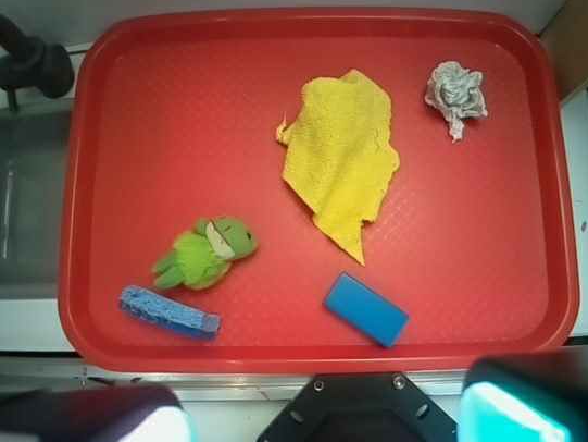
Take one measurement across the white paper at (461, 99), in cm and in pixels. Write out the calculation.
Real size ≈ 5.4 cm
Endpoints: (438, 65), (475, 118)
Size in the image = √((475 − 438)² + (118 − 65)²) = 65 px
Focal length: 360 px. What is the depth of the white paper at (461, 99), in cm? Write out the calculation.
Distance = focal length × real size ÷ size in the image = 360 × 5.4 ÷ 65 = 29.9 cm
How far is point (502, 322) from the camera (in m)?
0.29
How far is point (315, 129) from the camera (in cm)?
28.4
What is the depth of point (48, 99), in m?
0.31
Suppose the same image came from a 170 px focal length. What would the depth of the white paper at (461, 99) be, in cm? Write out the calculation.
Distance = focal length × real size ÷ size in the image = 170 × 5.4 ÷ 65 = 14.1 cm
